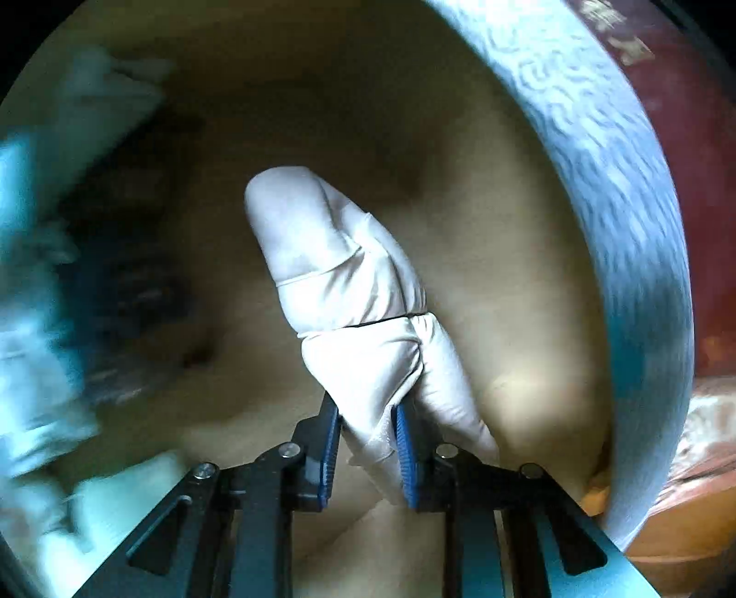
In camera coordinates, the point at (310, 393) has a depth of 199 millimetres.
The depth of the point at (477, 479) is 61 millimetres.
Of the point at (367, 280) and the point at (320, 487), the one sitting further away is the point at (367, 280).
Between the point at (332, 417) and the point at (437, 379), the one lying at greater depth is the point at (437, 379).
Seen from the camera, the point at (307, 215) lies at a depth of 101 millimetres.
